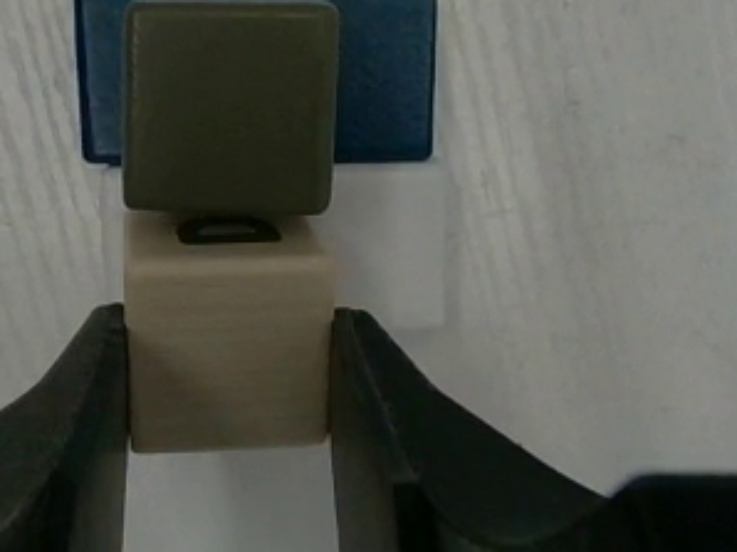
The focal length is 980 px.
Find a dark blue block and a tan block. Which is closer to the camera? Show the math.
Dark blue block: pixel (387, 13), depth ≈ 15.6 cm
Tan block: pixel (226, 323), depth ≈ 13.4 cm
Comparison: 13.4 < 15.6
Answer: tan block
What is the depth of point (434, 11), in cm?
15.6
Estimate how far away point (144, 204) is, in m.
0.134
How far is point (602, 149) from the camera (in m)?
0.174
